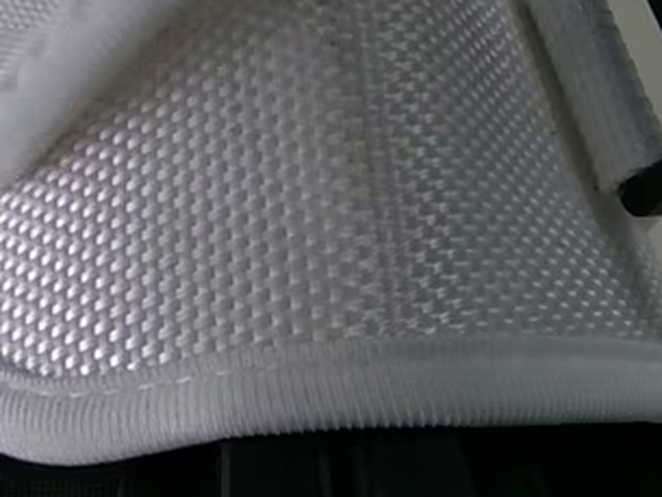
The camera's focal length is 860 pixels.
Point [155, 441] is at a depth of 0.062m.
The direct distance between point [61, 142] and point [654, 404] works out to 0.058m.
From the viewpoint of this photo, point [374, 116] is 0.071m away.
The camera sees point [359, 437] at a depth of 0.063m.
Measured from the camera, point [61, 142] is 0.069m away.
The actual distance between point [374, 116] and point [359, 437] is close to 0.026m.
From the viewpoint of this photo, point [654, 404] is 0.083m away.
